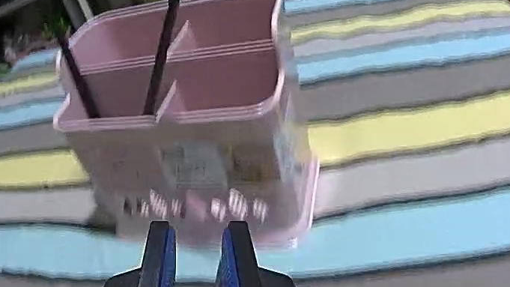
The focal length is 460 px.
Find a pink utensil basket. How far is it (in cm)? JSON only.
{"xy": [224, 147], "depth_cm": 24.9}
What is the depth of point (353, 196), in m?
0.299
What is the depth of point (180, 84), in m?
0.288
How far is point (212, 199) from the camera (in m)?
0.282
